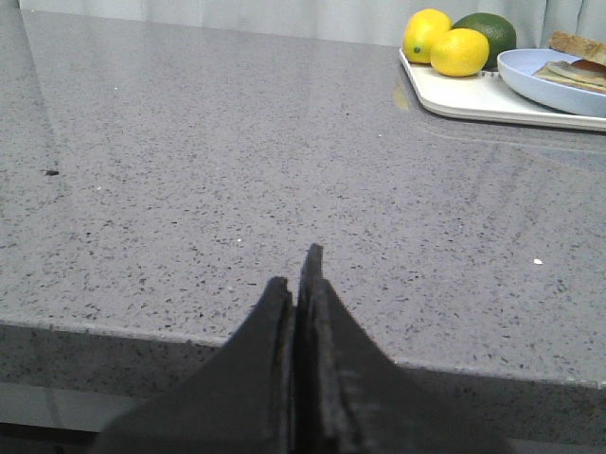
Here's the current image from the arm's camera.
the spot at (213, 232) vs the spot at (150, 32) farther - the spot at (150, 32)
the spot at (135, 330)/the spot at (454, 294) closer to camera - the spot at (135, 330)
front-most of the spot at (286, 124), the spot at (64, 16) - the spot at (286, 124)
